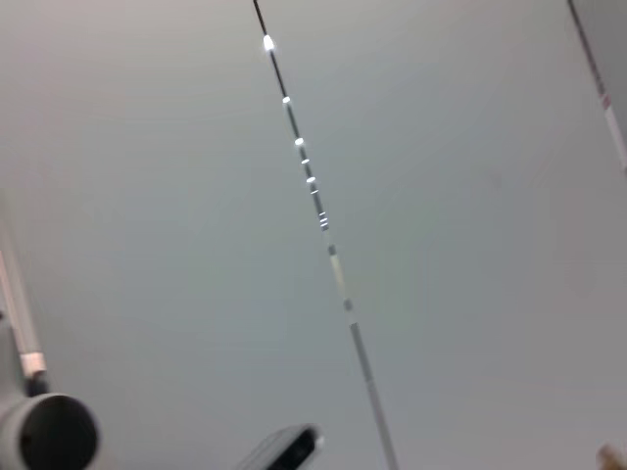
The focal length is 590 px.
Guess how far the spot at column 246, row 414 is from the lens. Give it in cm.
approximately 78.9 cm
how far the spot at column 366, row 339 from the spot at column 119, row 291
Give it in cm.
approximately 33.8 cm
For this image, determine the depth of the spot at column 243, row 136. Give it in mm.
approximately 804 mm
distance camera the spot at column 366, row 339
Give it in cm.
approximately 78.9 cm
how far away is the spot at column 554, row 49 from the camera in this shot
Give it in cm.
approximately 79.9 cm
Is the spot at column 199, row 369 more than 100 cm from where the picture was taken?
nope
